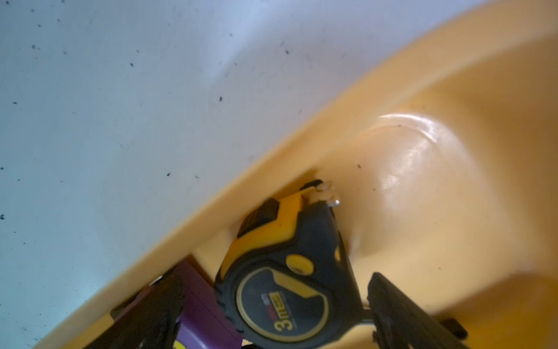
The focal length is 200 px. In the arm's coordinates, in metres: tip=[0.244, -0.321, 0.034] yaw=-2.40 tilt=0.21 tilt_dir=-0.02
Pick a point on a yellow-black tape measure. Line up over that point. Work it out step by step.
Yellow-black tape measure: pixel (281, 302)
Going straight down, the gripper lands at: (276, 283)
Offset right in the image ≈ 0.004 m
Offset up in the image ≈ 0.004 m
Image right, in the arm's axes = (cos(yaw), sin(yaw)) = (cos(-2.40), sin(-2.40)) = (-0.737, -0.675)
Image up, in the arm's axes = (-sin(yaw), cos(yaw)) = (0.675, -0.737)
Move = offset right × image right + offset up × image up = 0.004 × (-0.737, -0.675) + 0.004 × (0.675, -0.737) = (0.000, -0.006) m
Target = tip + move = (0.244, -0.321) + (0.000, -0.006) = (0.244, -0.327) m
Length of the move = √(0.000² + (-0.006)²) = 0.006 m
Lined up to begin with (within 0.02 m)? 0.006 < 0.02, so yes
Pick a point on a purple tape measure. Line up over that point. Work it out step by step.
Purple tape measure: pixel (205, 302)
Going straight down, the gripper lands at: (276, 283)
Offset right in the image ≈ -0.044 m
Offset up in the image ≈ -0.029 m
Image right, in the arm's axes = (cos(yaw), sin(yaw)) = (cos(-2.40), sin(-2.40)) = (-0.737, -0.675)
Image up, in the arm's axes = (-sin(yaw), cos(yaw)) = (0.675, -0.737)
Move = offset right × image right + offset up × image up = -0.044 × (-0.737, -0.675) + (-0.029) × (0.675, -0.737) = (0.013, 0.051) m
Target = tip + move = (0.244, -0.321) + (0.013, 0.051) = (0.257, -0.270) m
Length of the move = √(0.013² + 0.051²) = 0.053 m
Lined up to begin with (within 0.02 m)? 0.053 ≥ 0.02, so no
